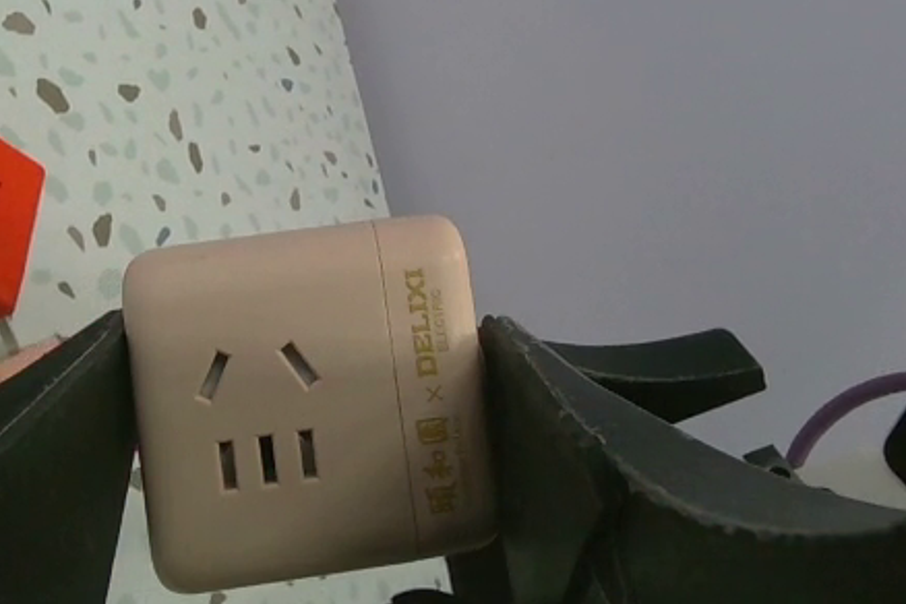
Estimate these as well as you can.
width (the small salmon-pink plastic cube plug): 0.055 meters
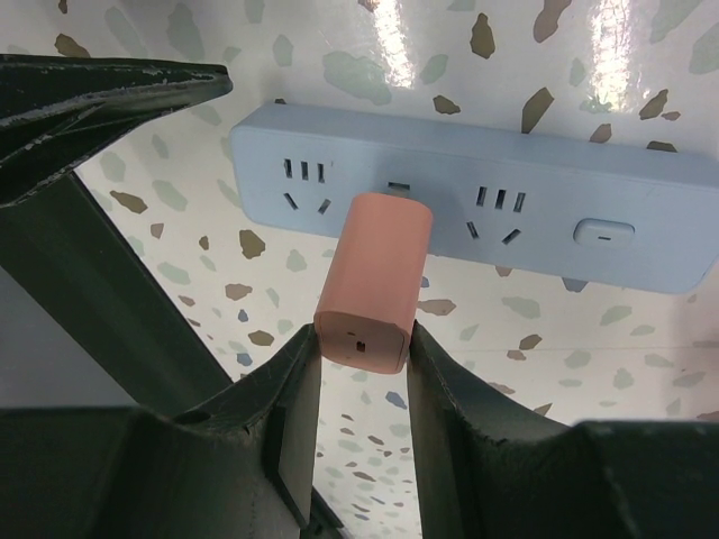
width (the plug): 0.026 meters
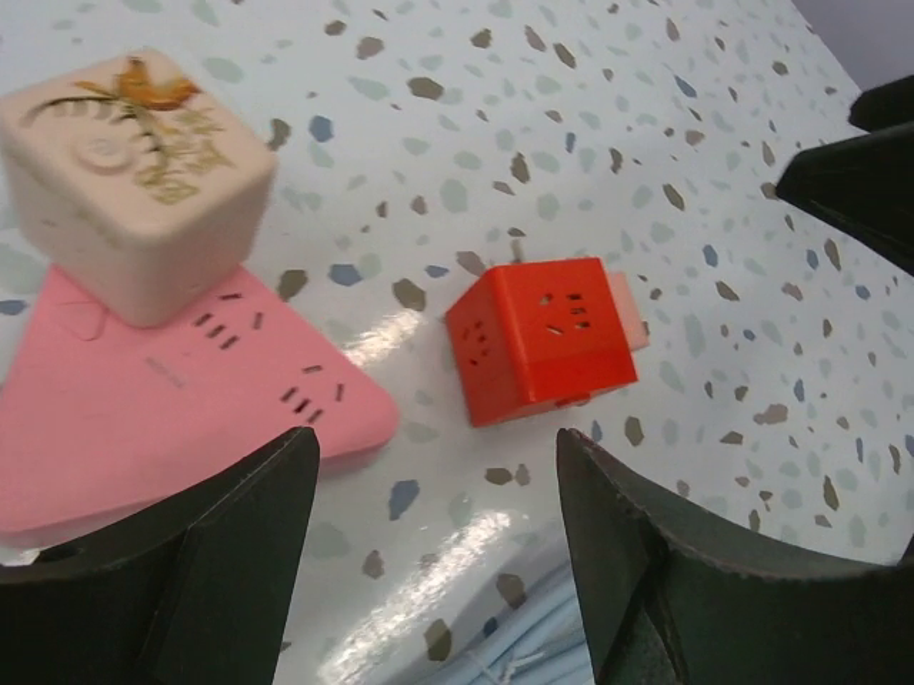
width (the red cube near (540, 336)): 0.061 meters
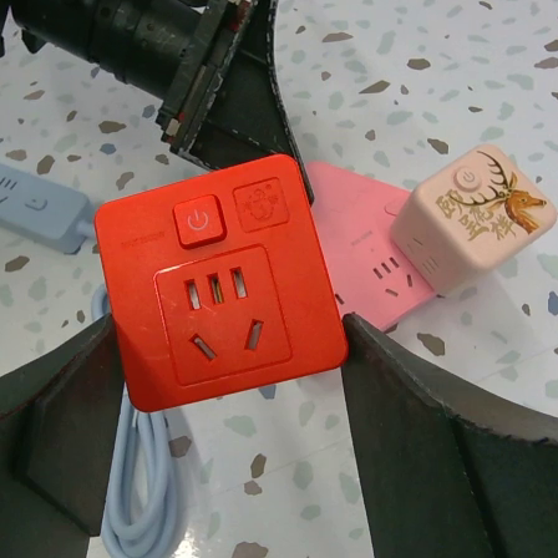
width (the beige deer-printed cube near (472, 216)): 0.075 meters
